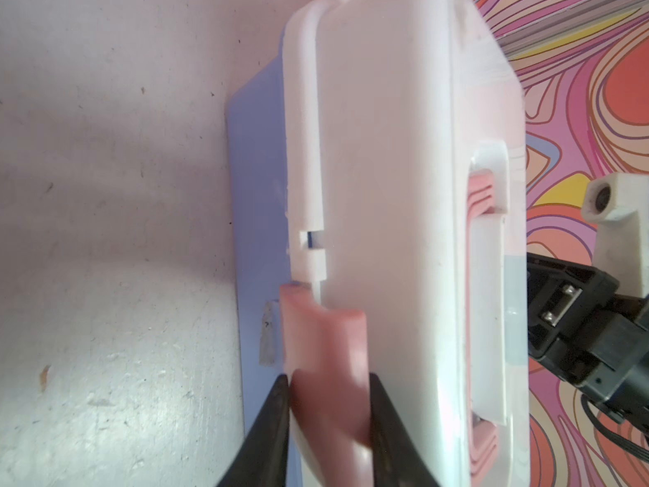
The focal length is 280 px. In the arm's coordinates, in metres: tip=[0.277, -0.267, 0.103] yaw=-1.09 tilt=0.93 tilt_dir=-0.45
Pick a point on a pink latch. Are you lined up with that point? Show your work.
Pink latch: at (323, 334)
Going straight down, the gripper lands at: (202, 334)
Gap right in the image ≈ -0.014 m (measured in the arm's xy plane; from this camera angle, the point appears right of the landing spot)
Gap up in the image ≈ 0.025 m
Image right, in the arm's axes = (cos(yaw), sin(yaw)) = (cos(-1.09), sin(-1.09)) = (0.462, -0.887)
Image up, in the arm's axes = (-sin(yaw), cos(yaw)) = (0.887, 0.462)
Move = gap right · image right + gap up · image up = -0.014 · (0.462, -0.887) + 0.025 · (0.887, 0.462) = (0.016, 0.024) m
Goal = tip + move = (0.277, -0.267) + (0.016, 0.024) = (0.293, -0.243) m
Distance to move = √(0.016² + 0.024²) = 0.029 m
Lined up (within 0.02 m)? 0.029 ≥ 0.02, so no
